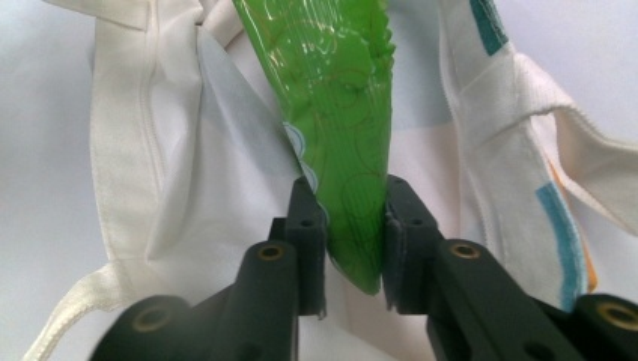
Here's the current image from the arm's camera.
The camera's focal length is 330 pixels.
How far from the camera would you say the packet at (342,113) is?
approximately 85 mm
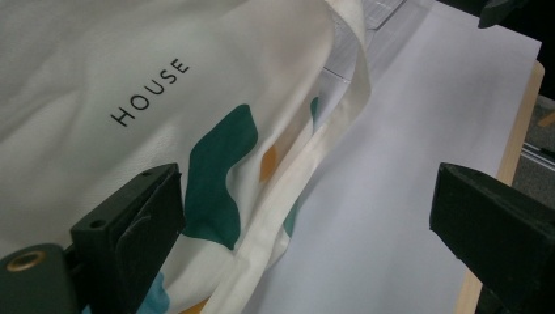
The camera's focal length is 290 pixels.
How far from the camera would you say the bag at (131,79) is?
approximately 144 mm
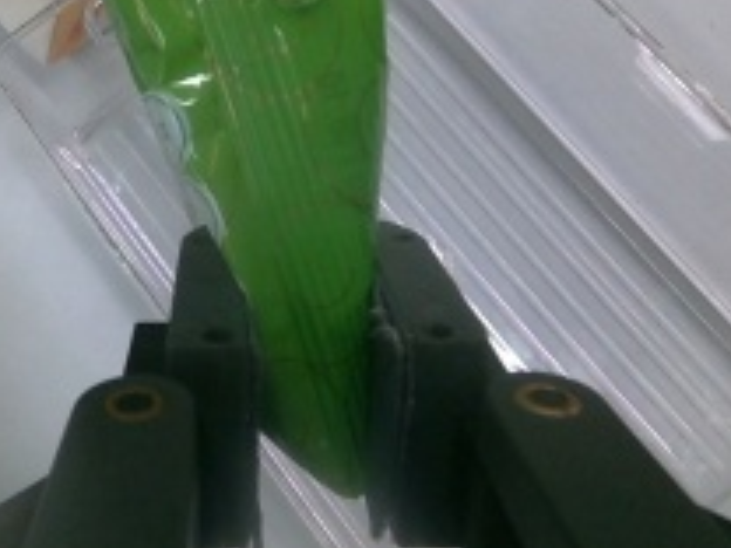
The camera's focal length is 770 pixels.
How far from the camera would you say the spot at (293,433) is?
approximately 92 mm
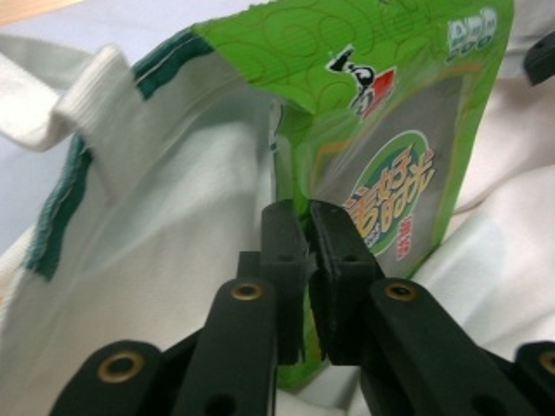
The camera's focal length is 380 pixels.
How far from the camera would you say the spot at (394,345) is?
approximately 62 mm
